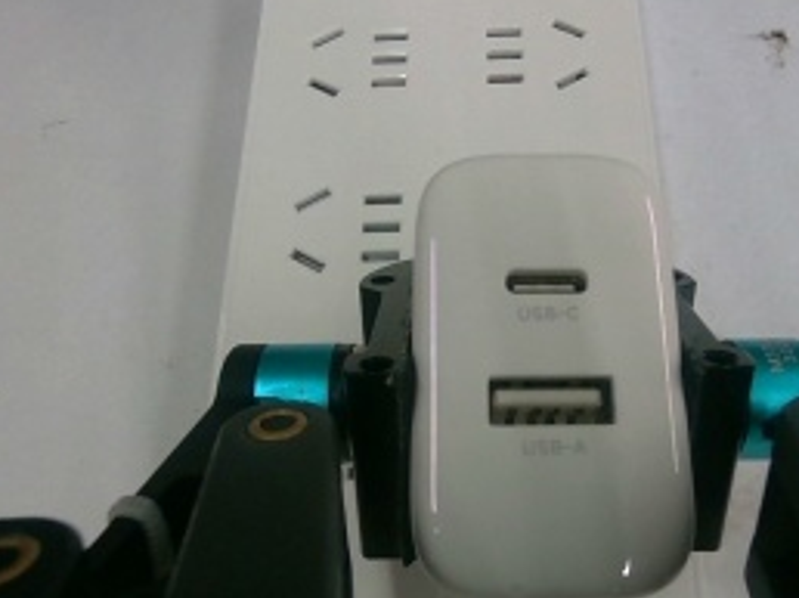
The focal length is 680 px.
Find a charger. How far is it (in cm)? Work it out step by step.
Pixel: (552, 503)
Opposite edges: (419, 378), (679, 378)
Apparent size = 679 - 419 = 260 px
True size ≈ 3.3 cm
Distance = focal length * true size / apparent size = 680 * 3.3 / 260 = 8.6 cm
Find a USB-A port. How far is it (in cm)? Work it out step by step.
Pixel: (555, 401)
Opposite edges: (490, 401), (611, 401)
Apparent size = 611 - 490 = 121 px
True size ≈ 1.5 cm
Distance = focal length * true size / apparent size = 680 * 1.5 / 121 = 8.4 cm
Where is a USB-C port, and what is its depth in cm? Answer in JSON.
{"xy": [528, 283], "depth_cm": 9.3}
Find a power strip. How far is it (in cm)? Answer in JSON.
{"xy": [416, 75], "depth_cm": 14.6}
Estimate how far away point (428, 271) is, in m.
0.093
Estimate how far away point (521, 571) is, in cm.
8.1
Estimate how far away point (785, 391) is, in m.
0.086
